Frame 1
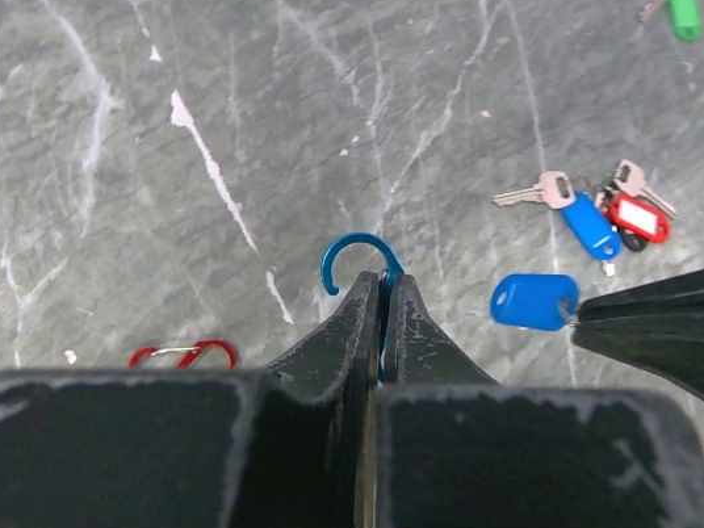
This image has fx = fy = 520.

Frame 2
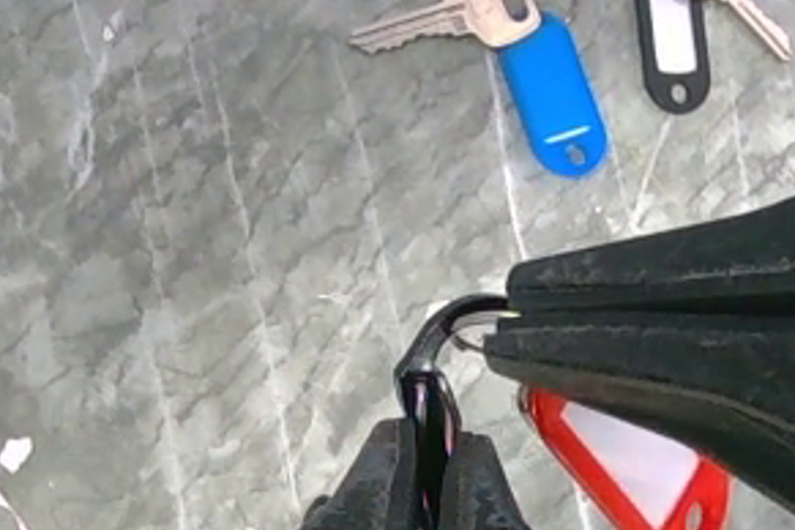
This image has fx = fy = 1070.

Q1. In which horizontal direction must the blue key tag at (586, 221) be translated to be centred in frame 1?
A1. Left

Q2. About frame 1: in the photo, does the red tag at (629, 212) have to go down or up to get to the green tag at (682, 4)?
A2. Up

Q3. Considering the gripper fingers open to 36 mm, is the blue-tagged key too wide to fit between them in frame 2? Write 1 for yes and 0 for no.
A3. 0

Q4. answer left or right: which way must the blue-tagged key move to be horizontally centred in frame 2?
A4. Left

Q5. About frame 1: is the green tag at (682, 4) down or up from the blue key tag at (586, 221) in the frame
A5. Up

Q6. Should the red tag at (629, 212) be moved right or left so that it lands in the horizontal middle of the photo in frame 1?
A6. Left

